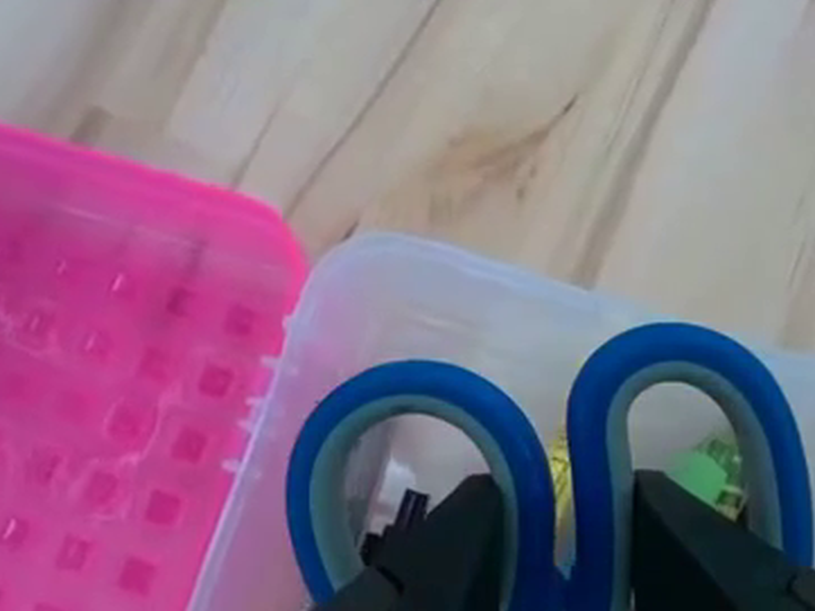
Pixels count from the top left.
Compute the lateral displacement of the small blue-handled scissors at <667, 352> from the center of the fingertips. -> To line the gripper up with the small blue-handled scissors at <667, 352>, it needs to move 12 millimeters to the right.
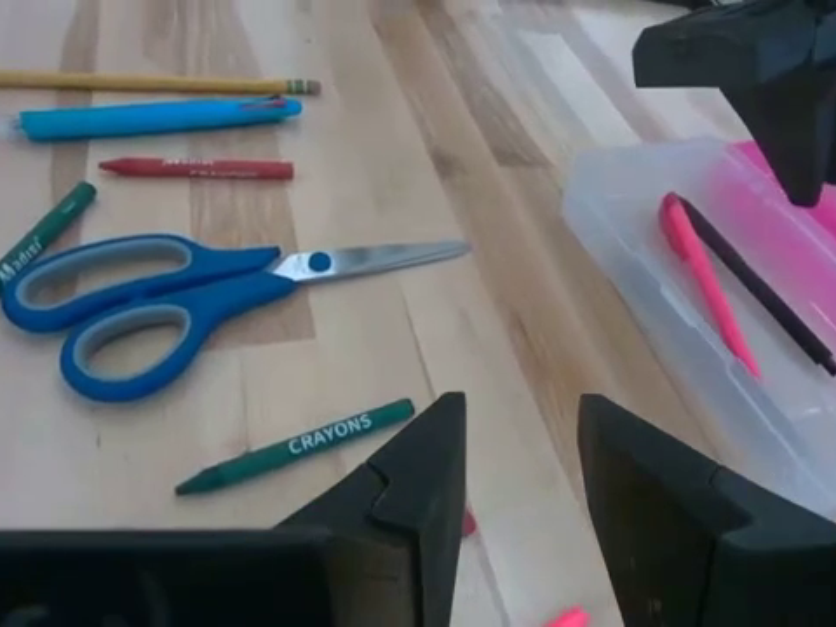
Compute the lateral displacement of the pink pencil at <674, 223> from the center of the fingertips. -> To line the gripper up with the pink pencil at <674, 223>, it needs to move 112 millimeters to the right.
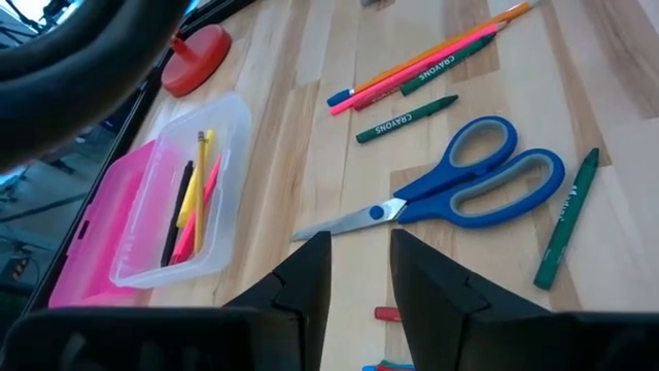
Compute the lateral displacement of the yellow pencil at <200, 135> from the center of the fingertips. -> To line the gripper up with the yellow pencil at <200, 135>, it needs to move 176 millimeters to the left.
